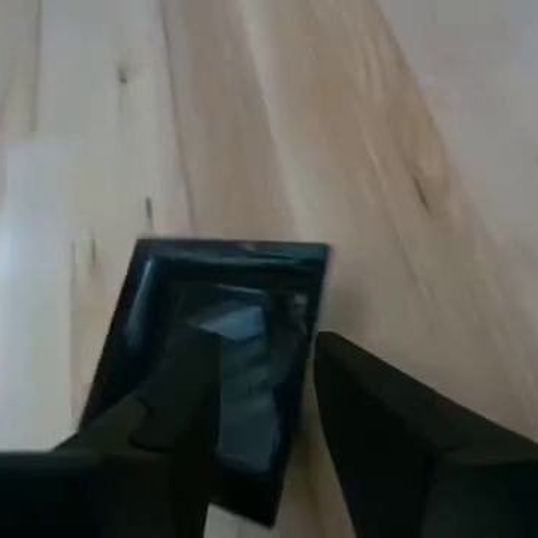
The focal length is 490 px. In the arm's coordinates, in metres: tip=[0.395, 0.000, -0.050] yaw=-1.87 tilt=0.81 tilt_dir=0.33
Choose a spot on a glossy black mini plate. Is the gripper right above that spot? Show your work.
Glossy black mini plate: pixel (230, 289)
Going straight down, the gripper lands at: (279, 360)
Offset right in the picture ~ -0.013 m
Offset up in the picture ~ 0.019 m
Picture right, in the arm's axes = (cos(yaw), sin(yaw)) = (cos(-1.87), sin(-1.87)) = (-0.295, -0.956)
Picture up, in the arm's axes = (-sin(yaw), cos(yaw)) = (0.956, -0.295)
Move = offset right * picture right + offset up * picture up = -0.013 * (-0.295, -0.956) + 0.019 * (0.956, -0.295) = (0.022, 0.007) m
Target = tip + move = (0.395, 0.000) + (0.022, 0.007) = (0.417, 0.007) m
Distance to move = sqrt(0.022**2 + 0.007**2) = 0.023 m
Lined up (within 0.02 m)? 0.023 >= 0.02, so no
